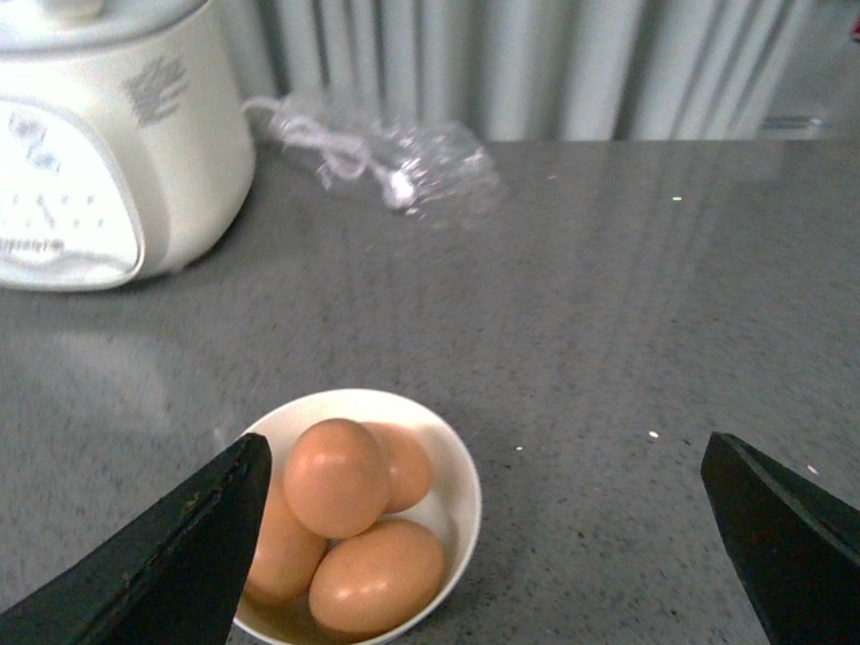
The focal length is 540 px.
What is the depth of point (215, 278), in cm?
40.8
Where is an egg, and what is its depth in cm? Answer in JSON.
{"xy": [336, 470], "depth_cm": 19.6}
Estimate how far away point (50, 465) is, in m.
0.29
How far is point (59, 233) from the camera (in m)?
0.34
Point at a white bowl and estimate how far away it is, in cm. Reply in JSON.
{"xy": [449, 509], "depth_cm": 24.0}
